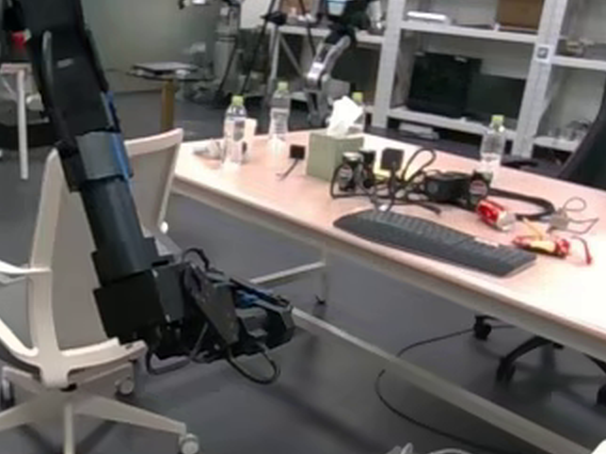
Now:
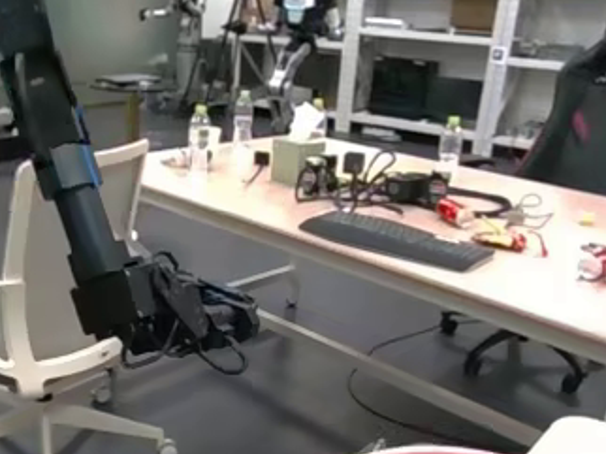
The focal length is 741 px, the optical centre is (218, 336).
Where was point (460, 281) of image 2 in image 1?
[498, 286]
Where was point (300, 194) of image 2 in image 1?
[335, 190]
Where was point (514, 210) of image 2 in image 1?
[557, 213]
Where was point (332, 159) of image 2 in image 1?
[369, 155]
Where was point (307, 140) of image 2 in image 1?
[345, 135]
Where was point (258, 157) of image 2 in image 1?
[294, 150]
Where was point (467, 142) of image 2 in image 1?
[509, 142]
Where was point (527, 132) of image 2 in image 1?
[570, 134]
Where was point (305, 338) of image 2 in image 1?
[335, 336]
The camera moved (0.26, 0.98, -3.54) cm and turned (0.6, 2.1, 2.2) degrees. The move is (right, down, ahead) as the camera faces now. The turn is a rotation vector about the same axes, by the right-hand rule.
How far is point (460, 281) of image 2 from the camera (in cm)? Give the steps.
In image 1: (498, 286)
Lens distortion: small
With the camera's turn undone = (498, 286) rotated by (-0.6, -2.1, -2.2) degrees = (465, 284)
Parallax in x = 465 - 460 = 5 px, too small to triangulate
Depth by eye ~ 152.0 cm
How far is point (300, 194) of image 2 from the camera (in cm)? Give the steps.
In image 1: (335, 190)
Lens distortion: small
With the camera's turn undone = (335, 190) rotated by (-0.6, -2.1, -2.2) degrees = (302, 195)
Parallax in x = 302 - 300 = 2 px, too small to triangulate
Depth by eye ~ 206.7 cm
